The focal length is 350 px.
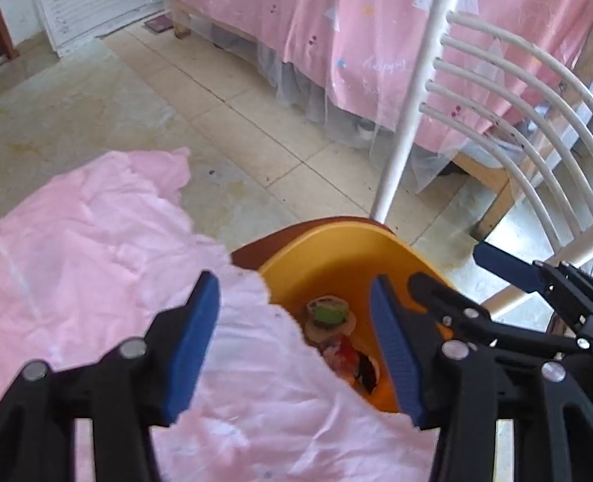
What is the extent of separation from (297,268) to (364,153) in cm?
101.6

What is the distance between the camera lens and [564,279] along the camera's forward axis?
0.171 metres

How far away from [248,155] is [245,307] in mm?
1134

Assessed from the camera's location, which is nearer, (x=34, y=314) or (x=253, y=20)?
(x=34, y=314)

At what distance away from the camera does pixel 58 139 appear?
1311 millimetres

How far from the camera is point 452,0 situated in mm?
319

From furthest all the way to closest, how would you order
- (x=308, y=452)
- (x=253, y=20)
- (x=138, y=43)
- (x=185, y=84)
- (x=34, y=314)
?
1. (x=138, y=43)
2. (x=185, y=84)
3. (x=253, y=20)
4. (x=34, y=314)
5. (x=308, y=452)

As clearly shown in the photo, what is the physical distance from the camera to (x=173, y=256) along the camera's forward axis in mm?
227

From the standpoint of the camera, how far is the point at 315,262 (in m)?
0.411

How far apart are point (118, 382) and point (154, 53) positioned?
6.848 feet

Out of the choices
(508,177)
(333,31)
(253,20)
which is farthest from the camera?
(253,20)

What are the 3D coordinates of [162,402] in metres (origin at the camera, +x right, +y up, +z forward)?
(-0.029, -0.036, 0.068)

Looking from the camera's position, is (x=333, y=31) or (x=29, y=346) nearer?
(x=29, y=346)

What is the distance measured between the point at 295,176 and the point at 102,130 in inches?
36.03

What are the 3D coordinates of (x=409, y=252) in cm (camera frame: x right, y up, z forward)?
(12.2, -1.4, 36.4)

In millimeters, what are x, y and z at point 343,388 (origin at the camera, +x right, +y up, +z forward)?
(29, -94, 208)

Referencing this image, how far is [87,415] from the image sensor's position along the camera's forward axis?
0.067m

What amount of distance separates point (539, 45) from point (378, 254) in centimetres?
74.3

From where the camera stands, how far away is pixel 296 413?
0.588 feet

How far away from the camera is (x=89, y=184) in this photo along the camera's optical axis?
0.810 ft

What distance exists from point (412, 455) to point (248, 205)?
105.4cm

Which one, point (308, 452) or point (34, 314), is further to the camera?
point (34, 314)

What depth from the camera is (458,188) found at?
122.9cm
